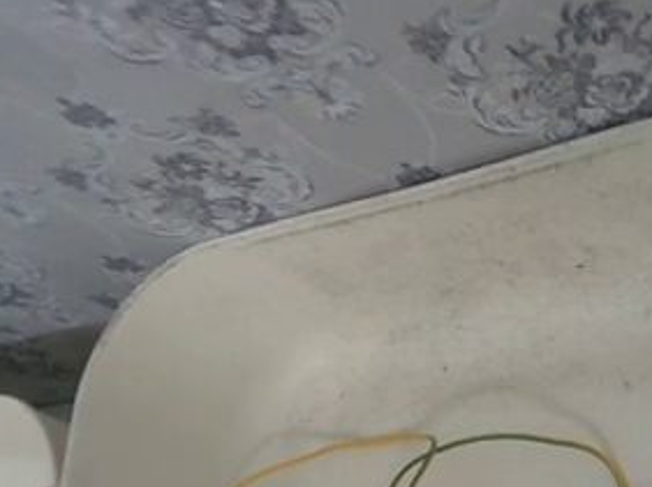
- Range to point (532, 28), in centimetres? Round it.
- From the lens, point (532, 28) is about 19 cm away.
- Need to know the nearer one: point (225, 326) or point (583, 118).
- Of point (583, 118) and point (225, 326), the one nearer the lens is point (583, 118).
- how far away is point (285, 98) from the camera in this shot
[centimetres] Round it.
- Along the camera's viewing axis, point (285, 98) is 22 cm out.
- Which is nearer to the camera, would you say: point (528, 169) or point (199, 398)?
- Between point (528, 169) and point (199, 398), the one more in the foreground is point (528, 169).
